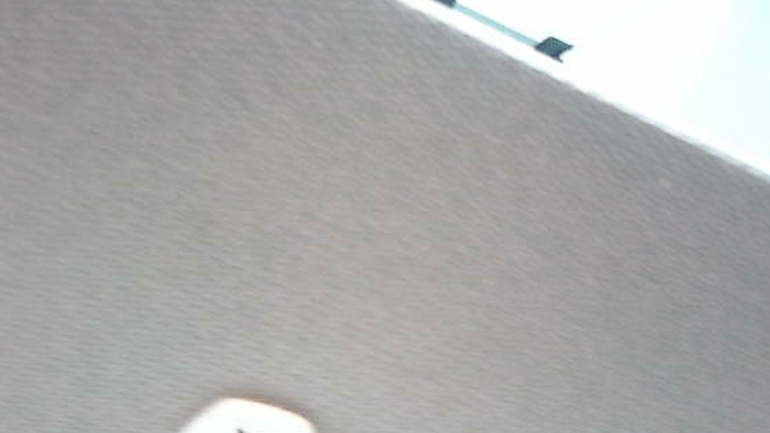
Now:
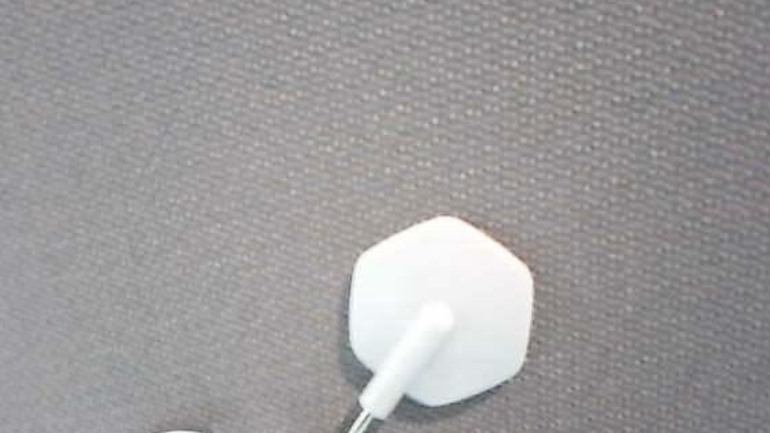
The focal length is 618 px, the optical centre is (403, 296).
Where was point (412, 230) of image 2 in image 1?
[202, 415]
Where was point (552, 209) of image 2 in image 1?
[303, 372]
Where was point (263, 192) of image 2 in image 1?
[79, 409]
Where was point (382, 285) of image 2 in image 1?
out of view
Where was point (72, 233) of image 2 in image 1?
out of view
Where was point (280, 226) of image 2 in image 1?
[103, 429]
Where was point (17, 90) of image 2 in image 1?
out of view
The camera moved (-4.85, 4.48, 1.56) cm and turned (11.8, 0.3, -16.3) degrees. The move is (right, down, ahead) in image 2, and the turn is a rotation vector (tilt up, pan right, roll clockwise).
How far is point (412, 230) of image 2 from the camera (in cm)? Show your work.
Match in image 1: (202, 415)
Lens distortion: small
Without the rotation = (202, 415) rotated by (-11.8, -0.3, 16.3) degrees = (142, 486)
Parallax in x = 142 - 412 = -270 px
Pixels from centre = 142 - 403 = -261 px
Depth = (focal length · move right - pixels from centre · move ahead) / parallax = (618 · (-4.85) - (-261) · 1.56) / (-270) = (-2997.3 - (-407.16)) / (-270) = -2590.14 / (-270) = 9.6 cm
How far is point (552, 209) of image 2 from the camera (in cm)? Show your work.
Match in image 1: (303, 372)
Lens distortion: small
Without the rotation = (303, 372) rotated by (-11.8, -0.3, 16.3) degrees = (259, 471)
Parallax in x = 259 - 552 = -293 px
Pixels from centre = 259 - 403 = -144 px
Depth = (focal length · move right - pixels from centre · move ahead) / parallax = (618 · (-4.85) - (-144) · 1.56) / (-293) = (-2997.3 - (-224.64)) / (-293) = -2772.66 / (-293) = 9.5 cm
